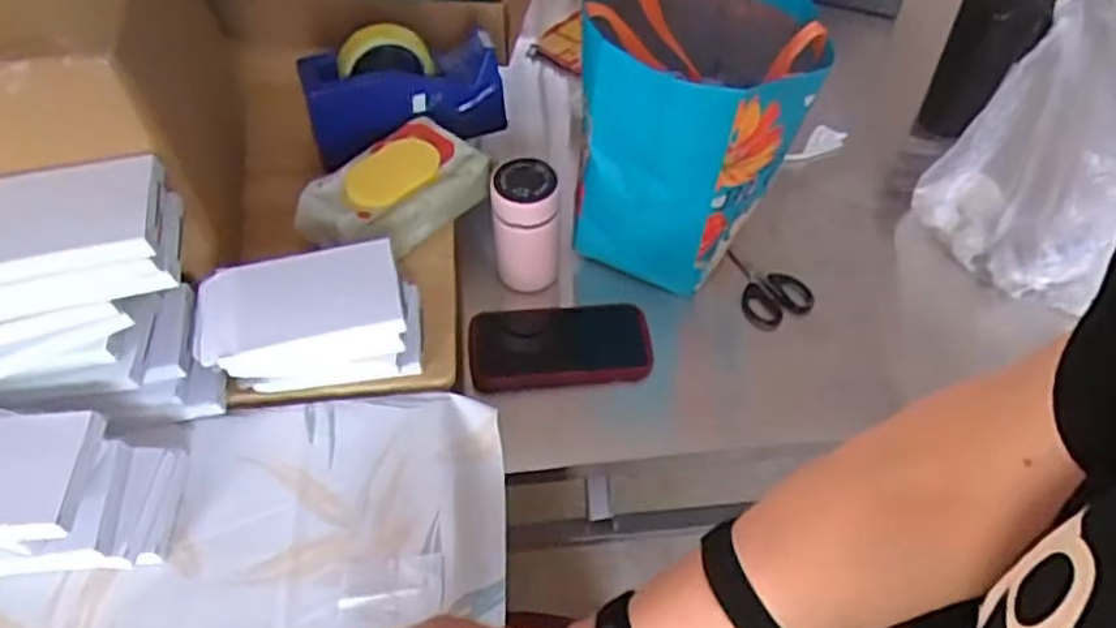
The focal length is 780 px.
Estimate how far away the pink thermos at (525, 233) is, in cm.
76.0
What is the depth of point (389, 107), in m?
0.789
